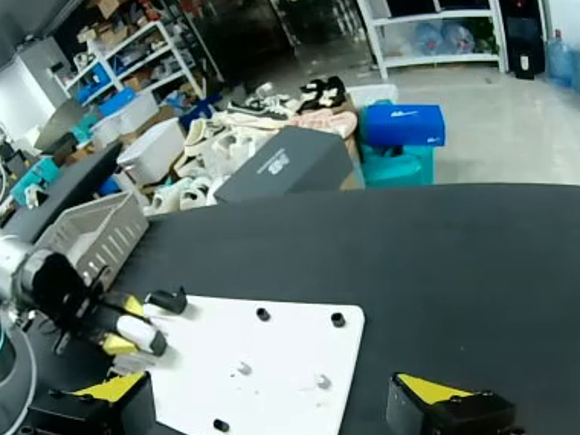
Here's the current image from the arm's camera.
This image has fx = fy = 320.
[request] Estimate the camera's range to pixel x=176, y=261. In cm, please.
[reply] Approx. 46.5 cm
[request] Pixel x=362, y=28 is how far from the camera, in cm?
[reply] Approx. 343.8 cm
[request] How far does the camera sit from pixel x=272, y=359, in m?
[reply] Approx. 0.278 m
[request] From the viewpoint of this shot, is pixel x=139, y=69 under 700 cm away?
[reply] Yep
